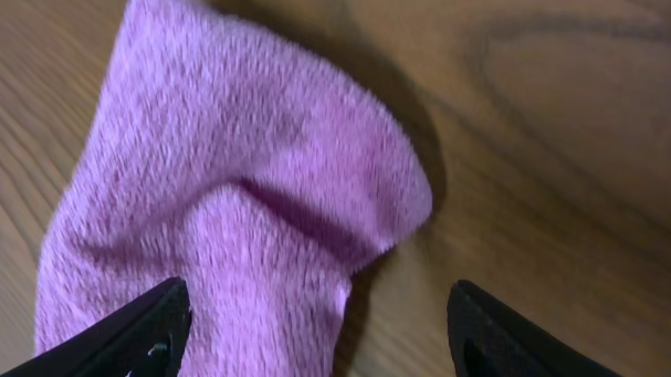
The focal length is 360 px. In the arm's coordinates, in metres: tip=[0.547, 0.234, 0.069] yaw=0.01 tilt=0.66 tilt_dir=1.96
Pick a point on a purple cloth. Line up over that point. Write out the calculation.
Purple cloth: at (248, 188)
Going straight down, the gripper lands at: (359, 279)
Error right in the image ~ -0.052 m
Error up in the image ~ 0.043 m
Image right, in the arm's axes = (cos(yaw), sin(yaw)) = (cos(0.01), sin(0.01)) = (1.000, 0.010)
Image up, in the arm's axes = (-sin(yaw), cos(yaw)) = (-0.010, 1.000)
Move = error right * image right + error up * image up = -0.052 * (1.000, 0.010) + 0.043 * (-0.010, 1.000) = (-0.052, 0.042) m
New position = tip + move = (0.547, 0.234) + (-0.052, 0.042) = (0.495, 0.276) m
Length of the move = sqrt((-0.052)**2 + 0.042**2) = 0.067 m
Lined up before the move (within 0.02 m)? 0.067 >= 0.02, so no
